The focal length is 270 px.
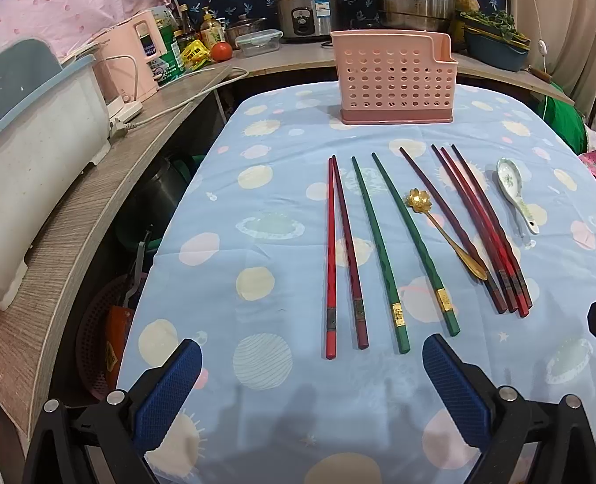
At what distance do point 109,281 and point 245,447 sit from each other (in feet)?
1.870

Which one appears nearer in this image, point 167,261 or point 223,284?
point 223,284

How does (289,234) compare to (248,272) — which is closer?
(248,272)

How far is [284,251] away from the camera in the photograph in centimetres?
25.4

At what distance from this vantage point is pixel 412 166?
299 millimetres

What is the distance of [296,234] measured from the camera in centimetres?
26.4

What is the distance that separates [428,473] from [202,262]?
0.888ft

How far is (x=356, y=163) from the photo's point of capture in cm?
31.7

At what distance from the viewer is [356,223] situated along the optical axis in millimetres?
260

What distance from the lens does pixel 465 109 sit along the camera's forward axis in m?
0.387

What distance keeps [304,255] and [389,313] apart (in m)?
0.093

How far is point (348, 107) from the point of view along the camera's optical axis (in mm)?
370

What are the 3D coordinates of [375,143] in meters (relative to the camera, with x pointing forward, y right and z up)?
(0.341, 0.103, 0.135)

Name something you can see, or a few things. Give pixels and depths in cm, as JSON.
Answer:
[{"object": "rack", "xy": [392, 78], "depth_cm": 32.1}]

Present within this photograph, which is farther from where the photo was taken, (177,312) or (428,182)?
(428,182)

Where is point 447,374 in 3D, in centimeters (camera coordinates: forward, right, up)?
(8.0, 5.5, -4.8)

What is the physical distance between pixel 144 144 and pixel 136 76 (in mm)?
263

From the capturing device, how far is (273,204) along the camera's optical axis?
11.66 inches
